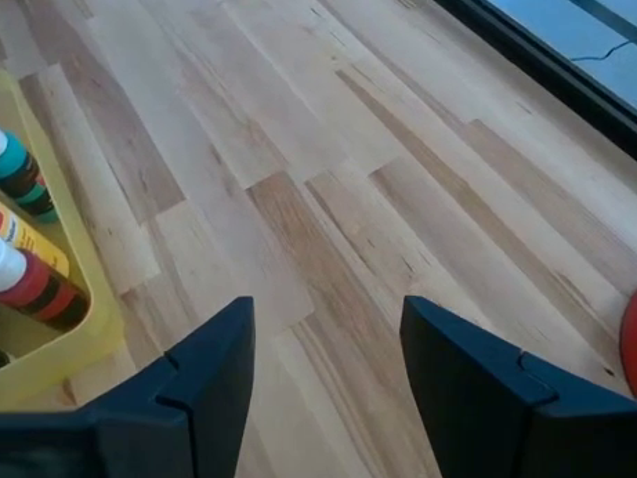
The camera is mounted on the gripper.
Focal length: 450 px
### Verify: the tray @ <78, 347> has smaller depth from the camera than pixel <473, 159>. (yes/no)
yes

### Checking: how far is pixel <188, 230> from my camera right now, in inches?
approx. 13.7 inches

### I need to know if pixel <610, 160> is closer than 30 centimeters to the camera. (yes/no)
no

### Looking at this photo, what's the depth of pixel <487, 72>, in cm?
approx. 41.5 centimeters

